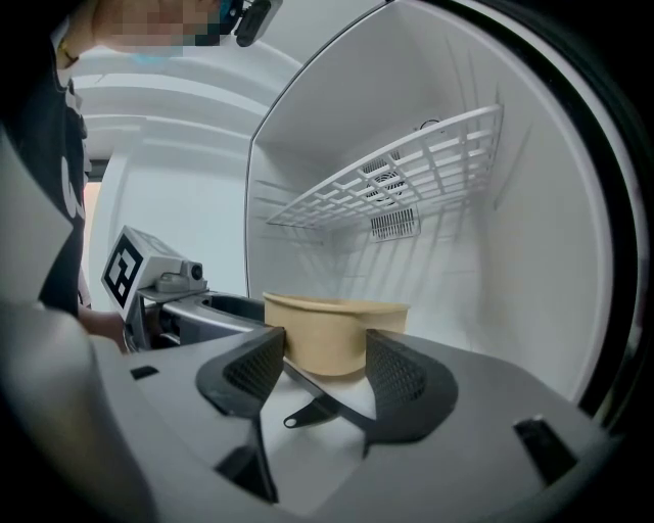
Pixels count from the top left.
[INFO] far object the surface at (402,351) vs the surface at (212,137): the surface at (212,137)
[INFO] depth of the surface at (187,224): 531mm
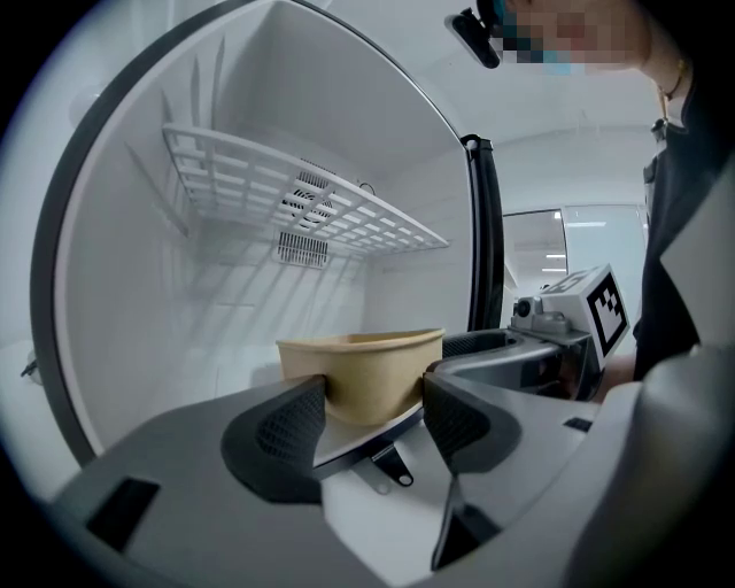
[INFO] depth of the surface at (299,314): 287mm
